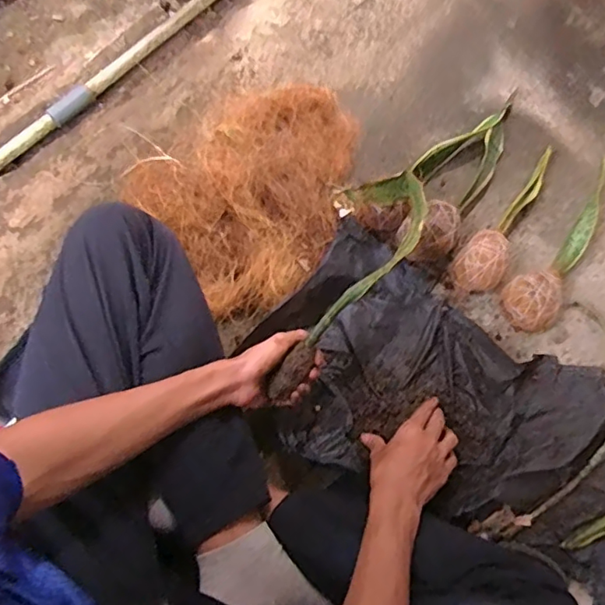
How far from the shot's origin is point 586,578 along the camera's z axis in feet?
2.04

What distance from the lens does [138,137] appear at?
0.83 meters

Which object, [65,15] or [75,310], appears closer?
[75,310]

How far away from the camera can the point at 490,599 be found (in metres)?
0.48

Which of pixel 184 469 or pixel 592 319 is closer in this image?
pixel 184 469

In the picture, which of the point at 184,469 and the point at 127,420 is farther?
the point at 184,469

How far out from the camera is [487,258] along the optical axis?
711 millimetres

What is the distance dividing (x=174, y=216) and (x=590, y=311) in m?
0.58

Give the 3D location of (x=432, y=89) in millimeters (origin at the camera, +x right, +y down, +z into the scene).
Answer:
(204, -333, 856)

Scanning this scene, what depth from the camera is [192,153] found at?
80.6 centimetres

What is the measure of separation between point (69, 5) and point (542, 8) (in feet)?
2.60

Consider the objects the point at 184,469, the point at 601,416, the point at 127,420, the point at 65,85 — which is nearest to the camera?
the point at 127,420

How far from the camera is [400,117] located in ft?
2.75

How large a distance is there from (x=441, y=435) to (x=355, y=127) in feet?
1.51

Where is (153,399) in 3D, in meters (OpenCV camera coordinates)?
(-0.143, 0.093, 0.526)

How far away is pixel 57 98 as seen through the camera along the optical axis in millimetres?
842

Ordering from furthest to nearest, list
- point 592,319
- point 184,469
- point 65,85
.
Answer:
point 65,85, point 592,319, point 184,469

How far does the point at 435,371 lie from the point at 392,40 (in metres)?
0.55

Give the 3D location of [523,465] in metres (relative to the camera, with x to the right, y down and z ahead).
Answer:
(0.259, 0.191, 0.629)

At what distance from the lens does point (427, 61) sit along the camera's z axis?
877mm

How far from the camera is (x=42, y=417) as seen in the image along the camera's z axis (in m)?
0.46

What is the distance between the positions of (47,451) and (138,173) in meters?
0.45

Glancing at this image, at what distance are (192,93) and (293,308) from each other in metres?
0.42
